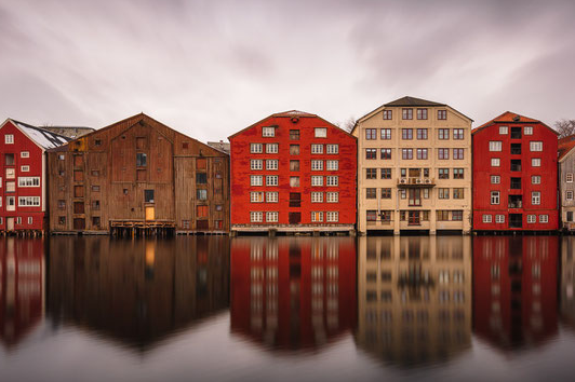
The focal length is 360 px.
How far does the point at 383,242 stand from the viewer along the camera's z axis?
36999 mm

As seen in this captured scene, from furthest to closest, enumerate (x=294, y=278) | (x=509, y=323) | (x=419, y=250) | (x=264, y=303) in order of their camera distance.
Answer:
(x=419, y=250) → (x=294, y=278) → (x=264, y=303) → (x=509, y=323)

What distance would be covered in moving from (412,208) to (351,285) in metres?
32.3

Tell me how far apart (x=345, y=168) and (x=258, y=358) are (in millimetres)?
38888

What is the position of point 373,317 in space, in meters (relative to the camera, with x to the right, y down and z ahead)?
(2.83, 4.06, 11.30)

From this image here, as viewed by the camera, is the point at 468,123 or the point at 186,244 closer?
the point at 186,244

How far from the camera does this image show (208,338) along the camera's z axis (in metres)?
10.3

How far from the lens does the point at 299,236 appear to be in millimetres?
43808

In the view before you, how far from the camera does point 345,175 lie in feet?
151

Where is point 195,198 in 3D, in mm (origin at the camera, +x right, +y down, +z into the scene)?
(-11516, 865, 47683)

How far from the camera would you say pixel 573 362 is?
783 cm

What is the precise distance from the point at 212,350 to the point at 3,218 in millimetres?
53356

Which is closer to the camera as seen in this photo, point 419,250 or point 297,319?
point 297,319

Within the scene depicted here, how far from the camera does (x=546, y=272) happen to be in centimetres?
1825

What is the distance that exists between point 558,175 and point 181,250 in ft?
156

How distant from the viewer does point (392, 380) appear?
24.0 ft

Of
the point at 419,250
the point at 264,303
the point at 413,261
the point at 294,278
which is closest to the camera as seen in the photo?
the point at 264,303

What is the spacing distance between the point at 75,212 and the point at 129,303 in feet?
135

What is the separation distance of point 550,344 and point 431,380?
4273 millimetres

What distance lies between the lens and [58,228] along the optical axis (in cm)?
4973

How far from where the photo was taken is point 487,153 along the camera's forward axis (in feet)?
147

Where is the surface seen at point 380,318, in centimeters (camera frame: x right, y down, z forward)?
(303, 405, 1115)

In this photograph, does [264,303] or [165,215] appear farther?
[165,215]
